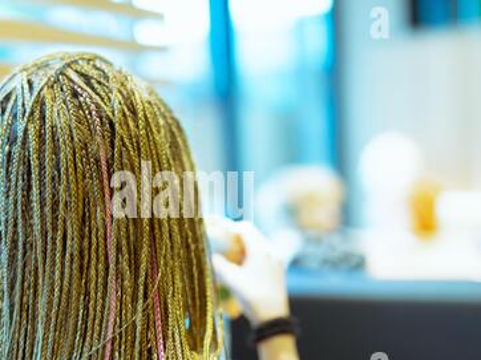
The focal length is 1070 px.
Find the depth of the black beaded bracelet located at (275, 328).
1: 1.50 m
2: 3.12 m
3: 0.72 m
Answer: 1
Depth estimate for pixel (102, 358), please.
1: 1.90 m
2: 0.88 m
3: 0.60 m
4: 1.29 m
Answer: 4
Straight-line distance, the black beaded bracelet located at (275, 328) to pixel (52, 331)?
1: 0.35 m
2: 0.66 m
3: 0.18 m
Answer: 1
